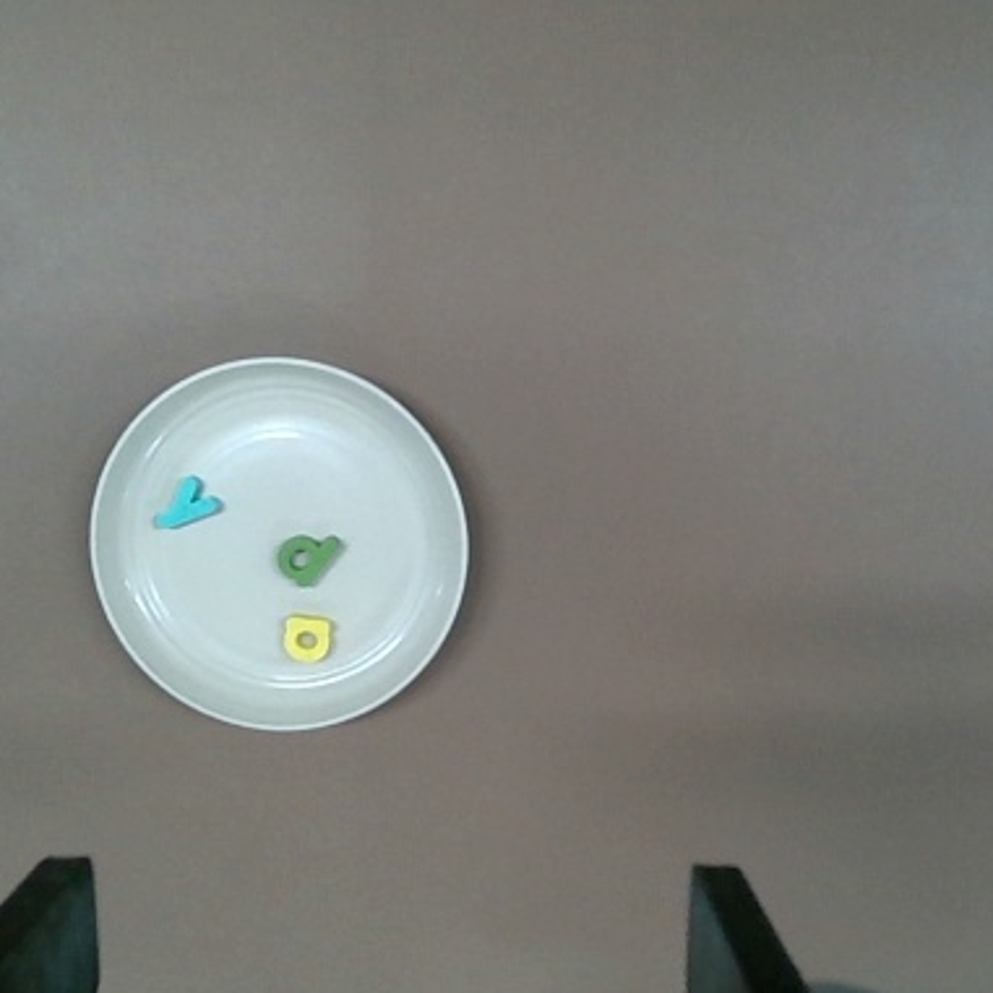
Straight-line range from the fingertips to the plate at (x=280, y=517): 396 mm.
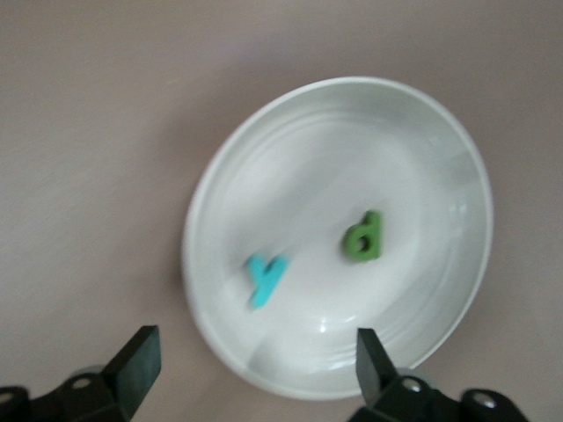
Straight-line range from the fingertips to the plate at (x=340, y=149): 119 mm.
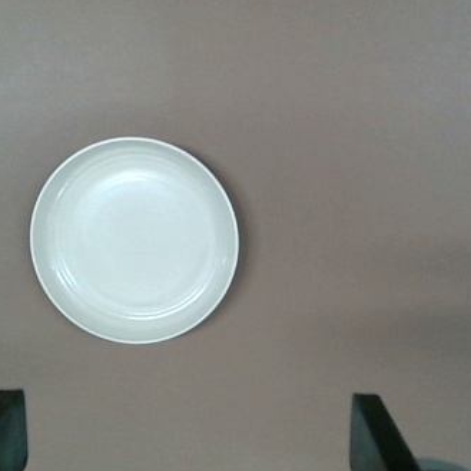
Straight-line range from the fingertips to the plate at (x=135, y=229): 387 mm.
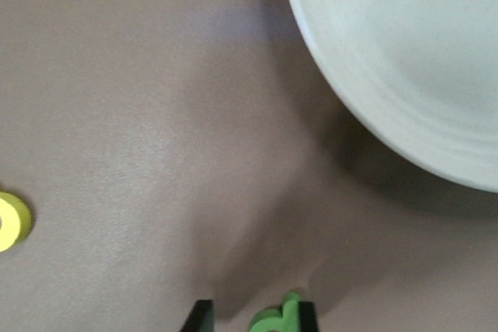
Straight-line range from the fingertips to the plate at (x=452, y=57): 141 mm.
